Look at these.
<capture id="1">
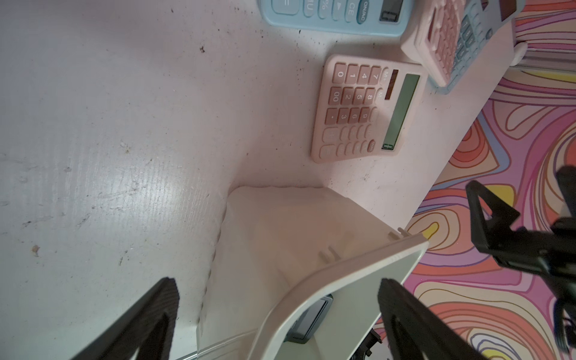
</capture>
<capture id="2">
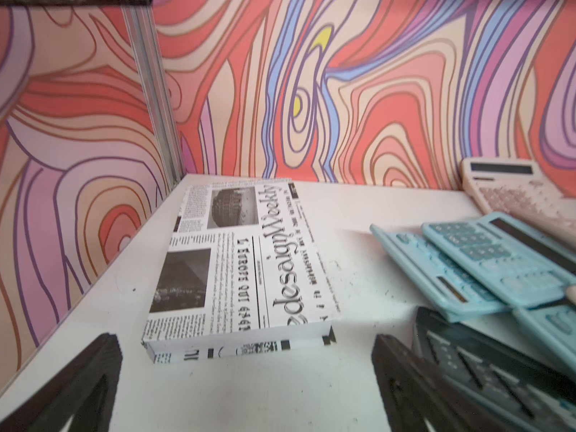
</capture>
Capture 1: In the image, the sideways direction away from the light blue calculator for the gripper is left.
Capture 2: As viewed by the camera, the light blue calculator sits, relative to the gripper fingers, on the right.
